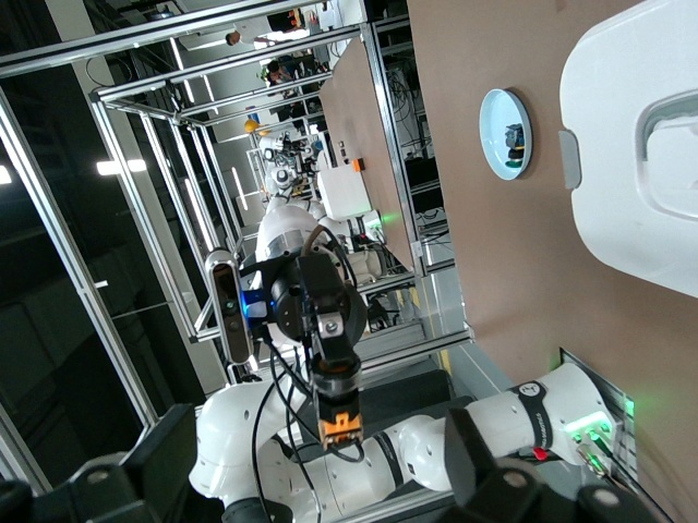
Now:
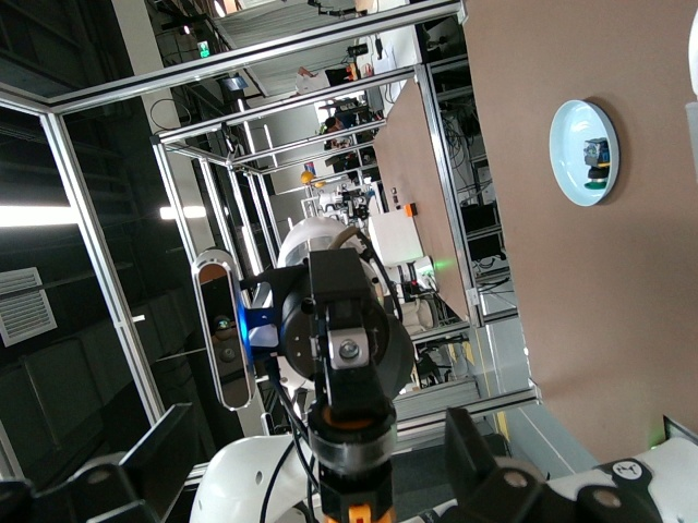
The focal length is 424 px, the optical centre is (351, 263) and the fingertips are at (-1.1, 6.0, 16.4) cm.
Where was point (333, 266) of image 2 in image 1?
[317, 270]
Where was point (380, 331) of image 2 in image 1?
[344, 304]
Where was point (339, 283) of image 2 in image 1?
[323, 284]
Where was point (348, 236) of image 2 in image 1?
[317, 233]
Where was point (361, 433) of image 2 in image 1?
[341, 374]
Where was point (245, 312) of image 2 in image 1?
[244, 293]
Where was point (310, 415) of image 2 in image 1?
[311, 366]
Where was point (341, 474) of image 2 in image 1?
[331, 396]
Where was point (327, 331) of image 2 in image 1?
[316, 315]
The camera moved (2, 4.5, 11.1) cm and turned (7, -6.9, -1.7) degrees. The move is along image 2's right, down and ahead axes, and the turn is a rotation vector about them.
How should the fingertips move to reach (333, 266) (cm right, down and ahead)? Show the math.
Same point in image 1: (317, 270)
Lens distortion: small
Corrected for the turn = (317, 270) rotated by (-7, 6.9, 1.7) degrees = (367, 322)
Parallax in y = 322 - 266 = 56 px
Pixels from centre = 322 - 263 = 59 px
Depth = (focal length * move down - pixels from centre * move ahead) / parallax = (424 * 4.5 - 59 * 11.1) / 56 = (1908 - 654.9) / 56 = 1253.1 / 56 = 22.4 cm
Right of the camera = (x - centre x) * depth / focal length = (333 - 351) * 22.4 / 424 = -1.0 cm
Down from the camera = (y - centre y) * depth / focal length = (266 - 263) * 22.4 / 424 = 0.2 cm
Offset = (right, down, depth) - fingertips = (-1.0, 0.2, 22.4) - (-1.1, 6.0, 16.4) = (0.1, -5.8, 6.0) cm
Is that point where the fingertips would close? no
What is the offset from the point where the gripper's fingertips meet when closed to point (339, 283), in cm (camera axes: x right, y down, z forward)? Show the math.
Same point in image 1: (323, 284)
Lens distortion: small
Corrected for the turn = (323, 284) rotated by (-7, 6.9, 1.7) degrees = (373, 336)
Parallax in y = 336 - 283 = 53 px
Pixels from centre = 336 - 263 = 73 px
Depth = (focal length * move down - pixels from centre * move ahead) / parallax = (424 * 4.5 - 73 * 11.1) / 53 = (1908 - 810.3) / 53 = 1097.7 / 53 = 20.7 cm
Right of the camera = (x - centre x) * depth / focal length = (339 - 351) * 20.7 / 424 = -0.6 cm
Down from the camera = (y - centre y) * depth / focal length = (283 - 263) * 20.7 / 424 = 1.0 cm
Offset = (right, down, depth) - fingertips = (-0.6, 1.0, 20.7) - (-1.1, 6.0, 16.4) = (0.5, -5.0, 4.3) cm
Is that point where the fingertips would close? no
